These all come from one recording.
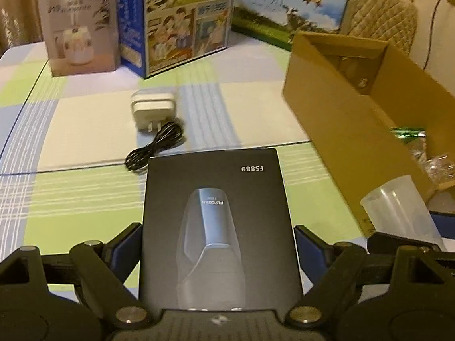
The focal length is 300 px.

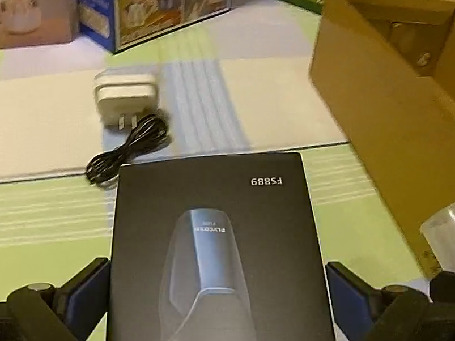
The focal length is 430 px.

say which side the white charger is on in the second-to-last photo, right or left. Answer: Left
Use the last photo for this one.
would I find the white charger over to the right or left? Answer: Left
